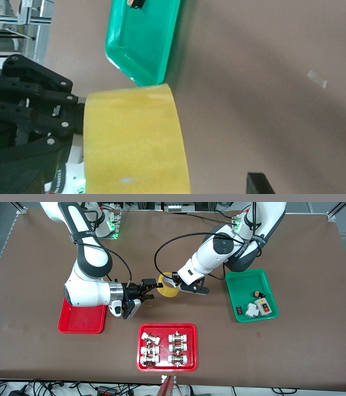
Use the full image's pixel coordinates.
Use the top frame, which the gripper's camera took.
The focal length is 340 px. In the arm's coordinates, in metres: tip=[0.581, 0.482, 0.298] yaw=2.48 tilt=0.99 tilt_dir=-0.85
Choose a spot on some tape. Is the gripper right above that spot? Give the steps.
Tape: pixel (138, 174)
Spot straight below the gripper: (149, 180)
Offset right in the image ≈ 0.008 m, ignoring height (the point only appears left of the landing spot because of the viewpoint)
Offset up in the image ≈ 0.006 m
Image right, in the arm's axes = (cos(yaw), sin(yaw)) = (cos(2.48), sin(2.48)) = (-0.789, 0.614)
Image up, in the arm's axes = (-sin(yaw), cos(yaw)) = (-0.614, -0.789)
Move = offset right × image right + offset up × image up = 0.008 × (-0.789, 0.614) + 0.006 × (-0.614, -0.789) = (-0.010, 0.000) m
New position = tip + move = (0.581, 0.482) + (-0.010, 0.000) = (0.571, 0.482) m
Length of the move = √((-0.010)² + 0.000²) = 0.010 m
Lined up (within 0.02 m)? 0.010 < 0.02, so yes
